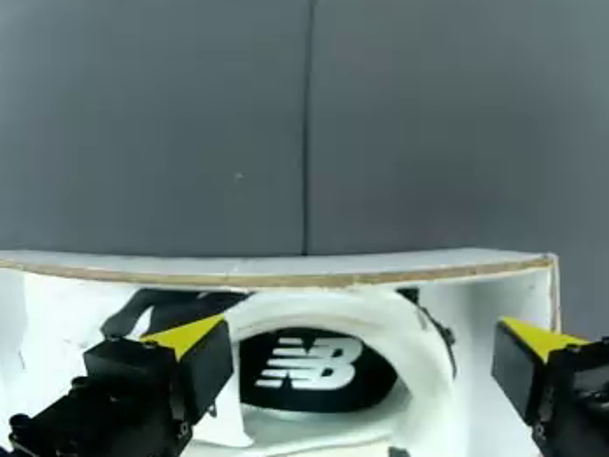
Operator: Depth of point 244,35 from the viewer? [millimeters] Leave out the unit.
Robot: 249
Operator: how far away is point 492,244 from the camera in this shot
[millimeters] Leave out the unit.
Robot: 228
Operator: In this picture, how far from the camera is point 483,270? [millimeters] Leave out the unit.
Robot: 131
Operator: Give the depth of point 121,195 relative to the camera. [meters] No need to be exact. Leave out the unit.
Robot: 0.26
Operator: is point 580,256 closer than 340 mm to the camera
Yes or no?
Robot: Yes.
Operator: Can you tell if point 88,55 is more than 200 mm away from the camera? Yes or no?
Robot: Yes.
